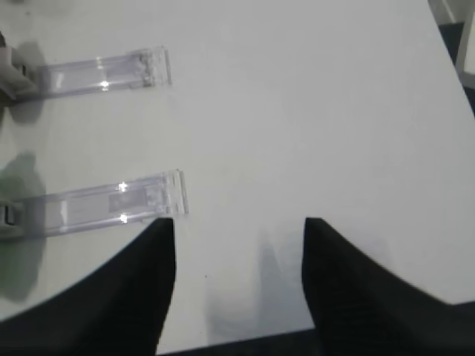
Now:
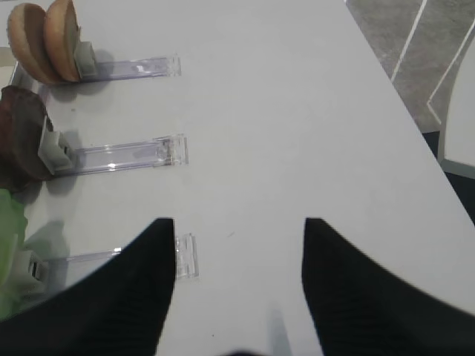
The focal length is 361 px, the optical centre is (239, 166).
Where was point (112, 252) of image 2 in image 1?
[92, 188]
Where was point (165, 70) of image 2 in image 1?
out of view
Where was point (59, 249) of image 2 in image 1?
[33, 187]
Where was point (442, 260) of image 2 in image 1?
[450, 195]
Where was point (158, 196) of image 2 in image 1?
[139, 125]
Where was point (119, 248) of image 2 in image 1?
[100, 185]
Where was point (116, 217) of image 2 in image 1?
[93, 150]
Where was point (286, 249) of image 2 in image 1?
[283, 184]
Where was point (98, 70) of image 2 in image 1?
out of view
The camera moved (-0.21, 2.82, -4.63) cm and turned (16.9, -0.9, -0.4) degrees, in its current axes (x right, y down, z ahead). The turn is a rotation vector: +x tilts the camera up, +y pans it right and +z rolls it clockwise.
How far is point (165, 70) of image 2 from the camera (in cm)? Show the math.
Match in image 1: out of view, so can't triangulate
Depth by eye ≈ 48.6 cm
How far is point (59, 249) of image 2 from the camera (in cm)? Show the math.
Match in image 1: (33, 187)
Lens distortion: small
With the camera's turn undone = (33, 187) rotated by (-16.9, 0.9, 0.4) degrees = (27, 297)
Disparity in y = 297 - 249 = 48 px
Pixels from centre = 297 - 166 = 131 px
Depth = (focal length × move down - pixels from centre × move ahead) / disparity = (361 × 2.82 - 131 × (-4.63)) / 48 = (1018.02 - (-606.53)) / 48 = 1624.55 / 48 = 33.8 cm
